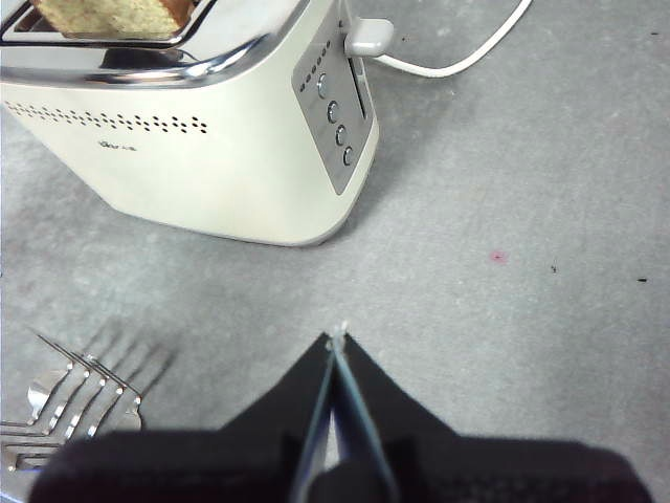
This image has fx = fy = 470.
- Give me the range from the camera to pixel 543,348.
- 30.0 centimeters
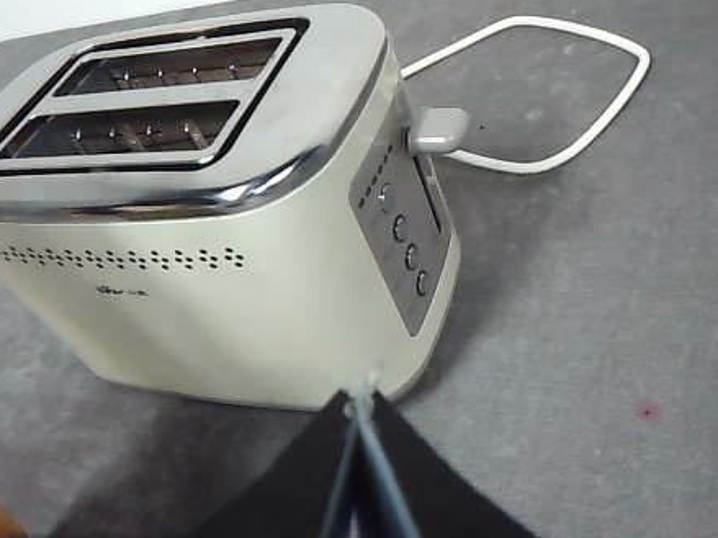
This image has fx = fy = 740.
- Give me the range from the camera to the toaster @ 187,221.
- 30.9 centimeters
